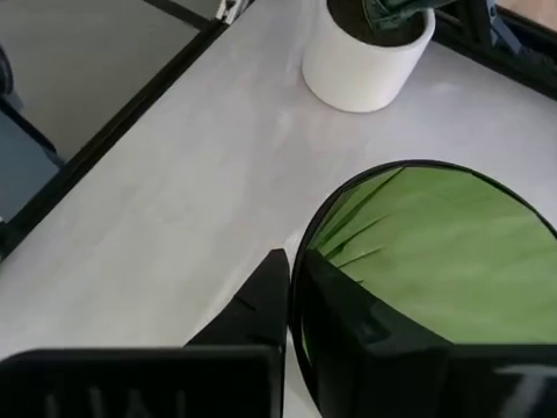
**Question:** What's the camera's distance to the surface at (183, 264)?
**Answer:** 28.3 cm

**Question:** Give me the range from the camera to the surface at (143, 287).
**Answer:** 27.1 cm

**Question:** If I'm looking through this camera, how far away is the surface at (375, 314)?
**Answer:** 7.0 cm

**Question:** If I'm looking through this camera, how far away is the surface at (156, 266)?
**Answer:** 27.9 cm

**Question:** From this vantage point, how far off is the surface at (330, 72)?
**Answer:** 33.9 cm

